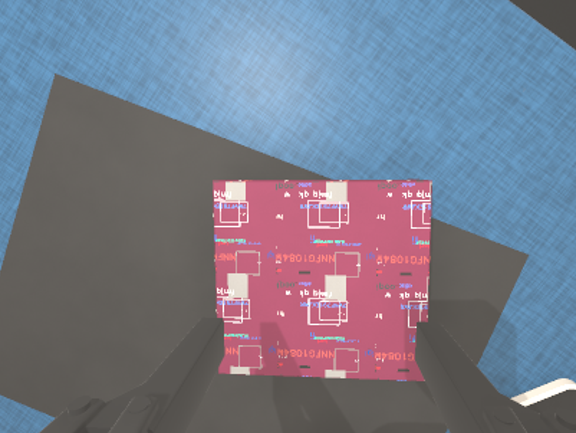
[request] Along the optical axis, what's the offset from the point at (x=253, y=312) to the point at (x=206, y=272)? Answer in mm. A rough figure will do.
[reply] 28 mm
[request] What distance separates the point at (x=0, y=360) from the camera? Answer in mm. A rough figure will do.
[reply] 236 mm
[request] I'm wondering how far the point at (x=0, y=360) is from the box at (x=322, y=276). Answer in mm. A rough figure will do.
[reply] 246 mm
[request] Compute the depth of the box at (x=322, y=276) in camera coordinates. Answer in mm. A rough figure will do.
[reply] 165 mm
